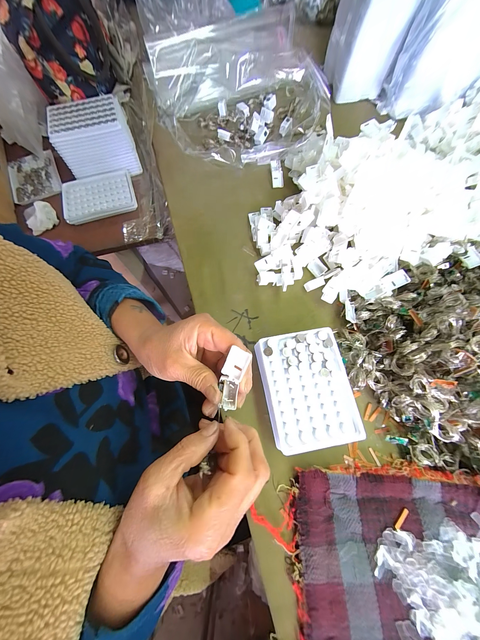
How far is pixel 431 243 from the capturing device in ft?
0.99

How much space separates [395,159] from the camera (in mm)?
291

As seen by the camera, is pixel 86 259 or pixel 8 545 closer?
pixel 8 545

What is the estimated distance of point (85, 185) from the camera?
16.87 inches

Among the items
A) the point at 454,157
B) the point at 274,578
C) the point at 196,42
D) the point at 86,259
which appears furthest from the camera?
the point at 196,42

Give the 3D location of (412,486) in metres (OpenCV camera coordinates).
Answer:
(0.187, 0.181, 0.237)

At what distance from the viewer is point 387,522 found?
0.23 meters

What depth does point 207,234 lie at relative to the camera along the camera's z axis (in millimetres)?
362

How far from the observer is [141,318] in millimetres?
255

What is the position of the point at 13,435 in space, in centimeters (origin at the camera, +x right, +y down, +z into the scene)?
(-16.4, 8.4, 15.8)

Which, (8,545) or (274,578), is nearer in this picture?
(8,545)

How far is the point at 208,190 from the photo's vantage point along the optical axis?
40.5cm

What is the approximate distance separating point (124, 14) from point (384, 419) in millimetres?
1080

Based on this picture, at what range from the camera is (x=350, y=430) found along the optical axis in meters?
0.25

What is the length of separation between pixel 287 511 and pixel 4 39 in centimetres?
81.3

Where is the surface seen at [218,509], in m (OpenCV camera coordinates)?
(-0.014, 0.119, 0.137)

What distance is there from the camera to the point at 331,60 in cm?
46.1

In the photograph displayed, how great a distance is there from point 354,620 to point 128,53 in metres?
1.00

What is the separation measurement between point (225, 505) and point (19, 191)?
64.3cm

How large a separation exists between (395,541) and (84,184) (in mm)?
706

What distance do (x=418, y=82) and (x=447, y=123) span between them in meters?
0.09

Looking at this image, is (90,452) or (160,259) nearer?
(90,452)

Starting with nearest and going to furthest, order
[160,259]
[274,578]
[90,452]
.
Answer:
[90,452] → [274,578] → [160,259]
